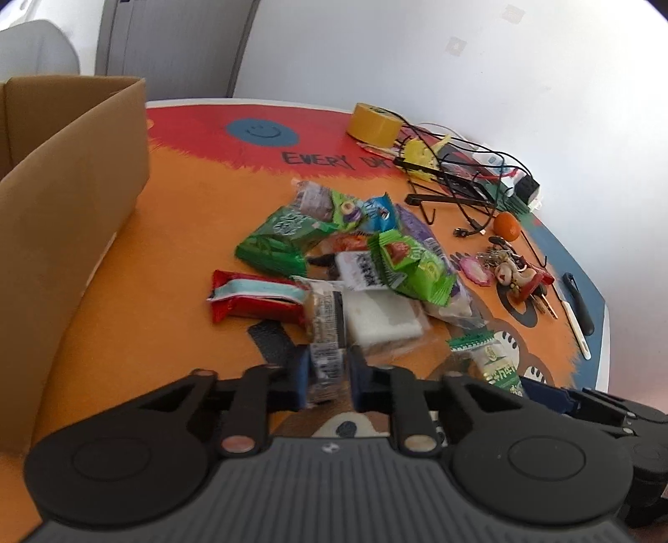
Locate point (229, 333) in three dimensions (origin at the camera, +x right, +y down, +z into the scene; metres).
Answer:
(-0.056, 0.031, 0.167)

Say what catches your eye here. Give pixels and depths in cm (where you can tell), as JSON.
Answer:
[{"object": "white-filled clear pack", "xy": [382, 318]}, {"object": "clear-wrapped bar", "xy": [326, 330]}, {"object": "red bar", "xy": [250, 301], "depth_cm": 16.8}, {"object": "open cardboard box", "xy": [71, 217], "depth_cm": 10.2}]

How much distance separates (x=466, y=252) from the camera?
0.33 meters

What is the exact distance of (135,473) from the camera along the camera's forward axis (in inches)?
1.71

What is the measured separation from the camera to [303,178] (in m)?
0.31

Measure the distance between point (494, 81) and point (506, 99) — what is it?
58mm

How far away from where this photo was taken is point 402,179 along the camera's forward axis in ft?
1.30

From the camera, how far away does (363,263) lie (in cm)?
19.4

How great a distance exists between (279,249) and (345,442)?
5.72 inches

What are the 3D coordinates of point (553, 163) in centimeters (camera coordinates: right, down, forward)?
(51.1, -26.4, 53.6)

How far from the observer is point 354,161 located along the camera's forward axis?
384 millimetres

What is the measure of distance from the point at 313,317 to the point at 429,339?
10.5cm

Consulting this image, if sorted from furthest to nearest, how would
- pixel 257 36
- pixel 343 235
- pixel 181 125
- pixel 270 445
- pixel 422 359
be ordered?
pixel 257 36, pixel 181 125, pixel 343 235, pixel 422 359, pixel 270 445

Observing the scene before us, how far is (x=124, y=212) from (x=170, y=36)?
1.75 meters

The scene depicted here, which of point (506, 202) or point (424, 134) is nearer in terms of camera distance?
point (506, 202)

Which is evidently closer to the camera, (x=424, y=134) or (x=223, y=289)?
(x=223, y=289)

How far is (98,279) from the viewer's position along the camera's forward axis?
154 mm

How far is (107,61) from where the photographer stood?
100.2 centimetres
